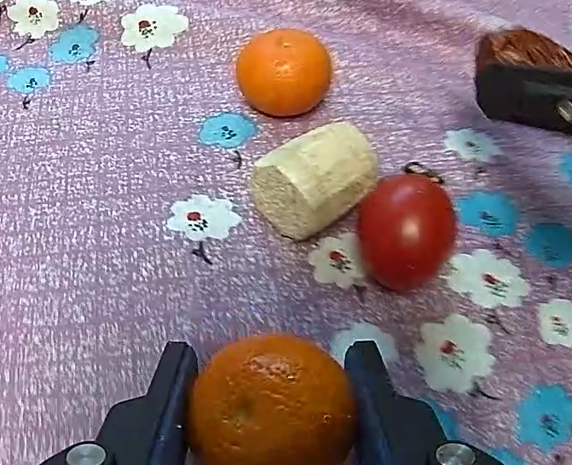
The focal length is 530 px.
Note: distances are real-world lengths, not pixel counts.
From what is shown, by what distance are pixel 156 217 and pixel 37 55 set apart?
0.333 ft

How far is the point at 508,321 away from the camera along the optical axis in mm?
149

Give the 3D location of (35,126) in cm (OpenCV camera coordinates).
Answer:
(-9.0, -3.8, 17.2)

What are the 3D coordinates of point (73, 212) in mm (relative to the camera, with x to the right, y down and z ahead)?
(-66, -6, 155)

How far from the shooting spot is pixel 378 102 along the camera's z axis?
0.194 metres

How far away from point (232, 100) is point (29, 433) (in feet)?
0.432

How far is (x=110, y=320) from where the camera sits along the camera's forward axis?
0.137 metres

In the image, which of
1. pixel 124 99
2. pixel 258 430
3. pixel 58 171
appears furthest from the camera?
pixel 124 99

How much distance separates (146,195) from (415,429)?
0.110 meters

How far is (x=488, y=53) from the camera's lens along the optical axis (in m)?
0.155

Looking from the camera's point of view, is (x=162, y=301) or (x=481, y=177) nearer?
(x=162, y=301)

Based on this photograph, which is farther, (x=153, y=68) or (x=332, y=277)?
(x=153, y=68)

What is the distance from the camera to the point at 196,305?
0.466 feet

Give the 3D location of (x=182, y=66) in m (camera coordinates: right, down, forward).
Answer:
(-0.040, -0.065, 0.196)

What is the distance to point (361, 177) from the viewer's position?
5.80 inches

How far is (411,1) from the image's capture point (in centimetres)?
20.8

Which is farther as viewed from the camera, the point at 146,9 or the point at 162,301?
the point at 146,9

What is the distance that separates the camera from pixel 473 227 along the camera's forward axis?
0.552 ft

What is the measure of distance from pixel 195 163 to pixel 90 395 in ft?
0.269

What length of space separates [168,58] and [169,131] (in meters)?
0.040

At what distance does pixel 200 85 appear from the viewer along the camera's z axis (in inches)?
7.54

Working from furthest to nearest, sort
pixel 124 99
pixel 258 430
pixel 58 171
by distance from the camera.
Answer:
pixel 124 99 > pixel 58 171 > pixel 258 430
